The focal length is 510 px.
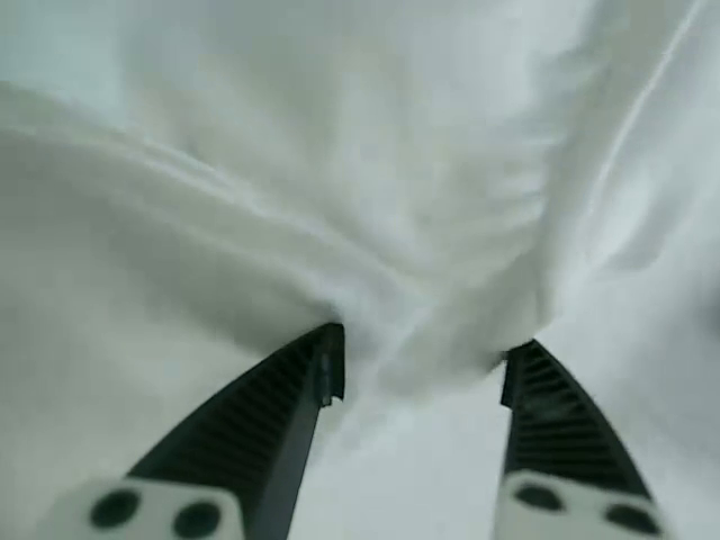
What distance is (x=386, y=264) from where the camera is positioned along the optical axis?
0.118 m

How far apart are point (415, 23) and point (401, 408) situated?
91 mm

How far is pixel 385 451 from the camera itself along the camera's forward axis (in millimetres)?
139

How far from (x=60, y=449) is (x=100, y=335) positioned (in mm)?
42

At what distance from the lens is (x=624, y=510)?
7.3 cm

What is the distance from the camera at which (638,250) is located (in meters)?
0.115

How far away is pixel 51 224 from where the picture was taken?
117 millimetres

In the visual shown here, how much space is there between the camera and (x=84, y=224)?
116 millimetres

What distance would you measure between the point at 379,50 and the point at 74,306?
0.094 metres

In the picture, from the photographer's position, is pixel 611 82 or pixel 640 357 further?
pixel 640 357

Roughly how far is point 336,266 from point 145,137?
0.162 feet

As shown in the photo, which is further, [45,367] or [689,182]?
[45,367]

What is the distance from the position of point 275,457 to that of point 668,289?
0.095m

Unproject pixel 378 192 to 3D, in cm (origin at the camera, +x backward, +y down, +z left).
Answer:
(-11.1, -1.7, -0.2)

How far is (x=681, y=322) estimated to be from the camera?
0.121 meters

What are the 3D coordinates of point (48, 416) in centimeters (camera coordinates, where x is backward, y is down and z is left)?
(-13.8, 4.0, 8.8)

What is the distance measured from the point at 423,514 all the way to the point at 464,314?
66mm

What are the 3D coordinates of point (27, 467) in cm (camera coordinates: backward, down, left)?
(-14.6, 5.7, 9.9)

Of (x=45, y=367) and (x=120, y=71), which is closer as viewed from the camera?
(x=120, y=71)

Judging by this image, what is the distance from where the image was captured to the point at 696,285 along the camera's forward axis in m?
0.117

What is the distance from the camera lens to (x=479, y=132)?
0.106 meters
